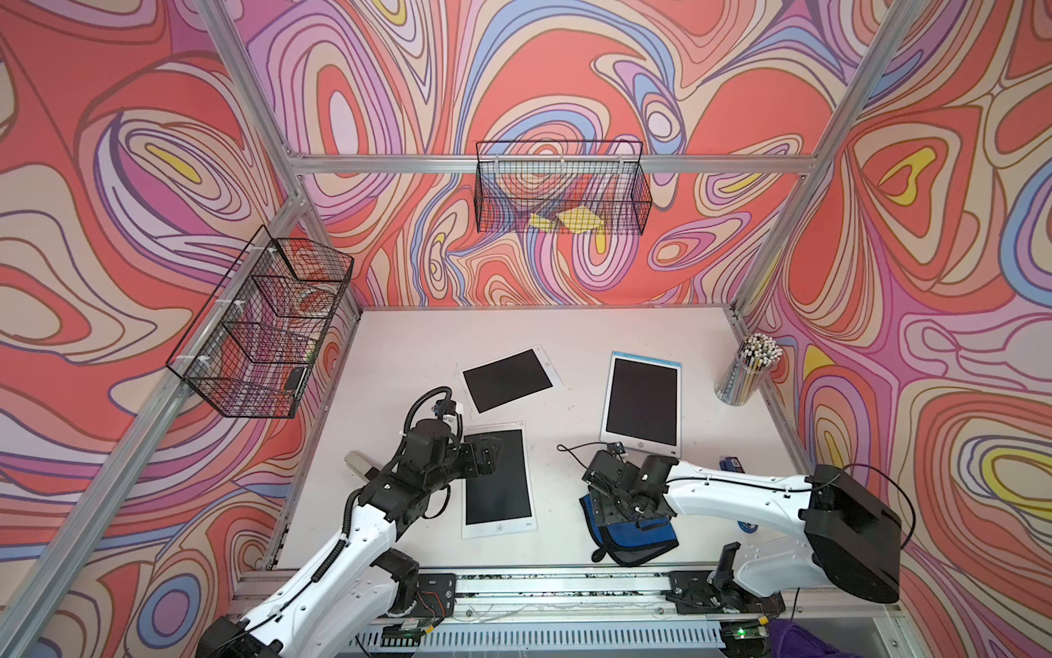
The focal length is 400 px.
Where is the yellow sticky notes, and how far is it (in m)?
(578, 220), 0.930 m
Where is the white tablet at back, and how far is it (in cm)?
(515, 377), 107.3 cm
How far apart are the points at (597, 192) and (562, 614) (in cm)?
91.6
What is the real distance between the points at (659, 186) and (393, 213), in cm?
67.3
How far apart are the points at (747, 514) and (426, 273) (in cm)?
97.8
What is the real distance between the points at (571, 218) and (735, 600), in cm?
79.4
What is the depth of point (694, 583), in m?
0.761
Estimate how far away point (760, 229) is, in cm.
107.1
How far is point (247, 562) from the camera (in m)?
0.785
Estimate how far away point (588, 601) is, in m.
0.751
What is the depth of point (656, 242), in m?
1.111
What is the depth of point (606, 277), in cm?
119.3
